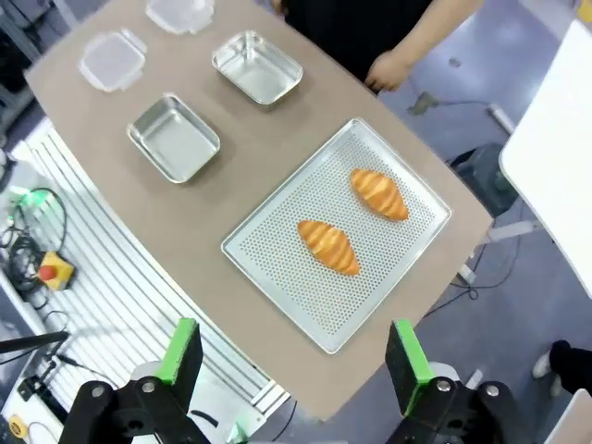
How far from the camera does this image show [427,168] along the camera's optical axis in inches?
28.02

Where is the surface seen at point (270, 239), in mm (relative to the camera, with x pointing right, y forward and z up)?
(-52, 653, -20)

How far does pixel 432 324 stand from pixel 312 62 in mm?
1380

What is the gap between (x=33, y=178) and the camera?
2.421ft

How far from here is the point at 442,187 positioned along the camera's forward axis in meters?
0.709

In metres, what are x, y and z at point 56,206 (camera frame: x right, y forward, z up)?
(-0.657, 0.748, 0.061)

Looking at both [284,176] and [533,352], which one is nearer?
[284,176]

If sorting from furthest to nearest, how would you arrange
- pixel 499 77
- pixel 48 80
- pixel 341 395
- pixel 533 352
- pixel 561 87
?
pixel 499 77 > pixel 533 352 > pixel 561 87 > pixel 48 80 > pixel 341 395

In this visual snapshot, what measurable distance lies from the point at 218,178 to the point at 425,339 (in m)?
1.371

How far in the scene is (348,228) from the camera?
0.671m

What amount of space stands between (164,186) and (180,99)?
208mm

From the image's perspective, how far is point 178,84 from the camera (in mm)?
689

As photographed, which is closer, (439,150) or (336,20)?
(336,20)

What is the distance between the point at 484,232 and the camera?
2.318ft

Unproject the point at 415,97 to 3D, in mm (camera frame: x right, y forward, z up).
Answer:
(694, 1768, 768)

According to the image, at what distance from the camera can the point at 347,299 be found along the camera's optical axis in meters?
0.648

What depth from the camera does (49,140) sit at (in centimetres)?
77.6

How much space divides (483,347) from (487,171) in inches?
38.57

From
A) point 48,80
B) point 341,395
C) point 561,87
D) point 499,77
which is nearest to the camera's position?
point 341,395

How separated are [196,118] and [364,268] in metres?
0.455

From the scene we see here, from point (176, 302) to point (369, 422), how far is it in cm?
127.5

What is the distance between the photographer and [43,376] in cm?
64.1
